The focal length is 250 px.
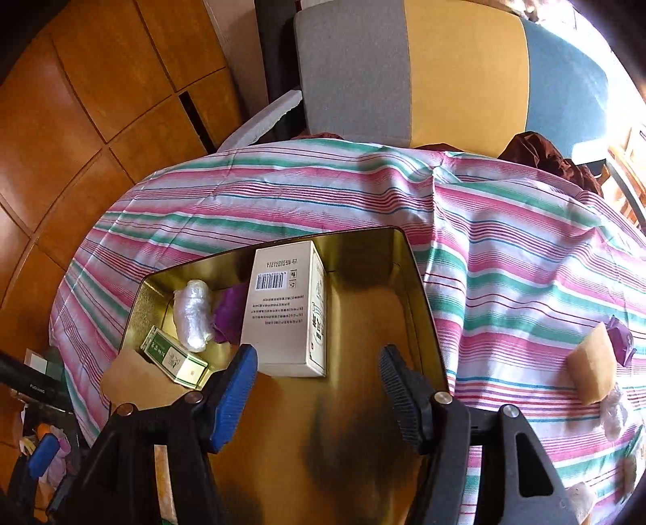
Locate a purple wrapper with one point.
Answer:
(622, 341)

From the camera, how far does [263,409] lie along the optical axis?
0.601 feet

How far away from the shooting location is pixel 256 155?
37.3 cm

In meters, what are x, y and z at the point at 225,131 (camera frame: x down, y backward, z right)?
(-0.723, -0.969, -0.440)

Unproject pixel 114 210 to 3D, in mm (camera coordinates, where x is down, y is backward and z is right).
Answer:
(-204, -509, -578)

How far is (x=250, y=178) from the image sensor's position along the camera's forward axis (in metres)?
0.357

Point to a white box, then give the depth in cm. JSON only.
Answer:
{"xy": [287, 311], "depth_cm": 16.8}

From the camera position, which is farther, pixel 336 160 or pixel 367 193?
pixel 336 160

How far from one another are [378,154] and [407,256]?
0.211 metres

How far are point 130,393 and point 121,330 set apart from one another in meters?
0.195

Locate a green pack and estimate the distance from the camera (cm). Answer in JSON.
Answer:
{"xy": [174, 360], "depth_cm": 18.9}

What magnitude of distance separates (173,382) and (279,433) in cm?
10.1

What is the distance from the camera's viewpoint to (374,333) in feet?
0.648

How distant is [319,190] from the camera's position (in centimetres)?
31.0

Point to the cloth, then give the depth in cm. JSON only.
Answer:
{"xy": [505, 283], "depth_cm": 18.7}

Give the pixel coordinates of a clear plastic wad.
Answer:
(193, 315)

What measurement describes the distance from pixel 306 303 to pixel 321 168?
0.802 feet

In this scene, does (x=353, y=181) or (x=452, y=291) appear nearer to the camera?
(x=452, y=291)

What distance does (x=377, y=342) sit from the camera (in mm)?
193

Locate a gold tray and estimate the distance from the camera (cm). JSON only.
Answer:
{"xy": [420, 291], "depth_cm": 15.6}

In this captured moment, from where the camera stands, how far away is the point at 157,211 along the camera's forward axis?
1.338 ft

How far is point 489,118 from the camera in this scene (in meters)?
0.489

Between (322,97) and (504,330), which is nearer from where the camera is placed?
(504,330)
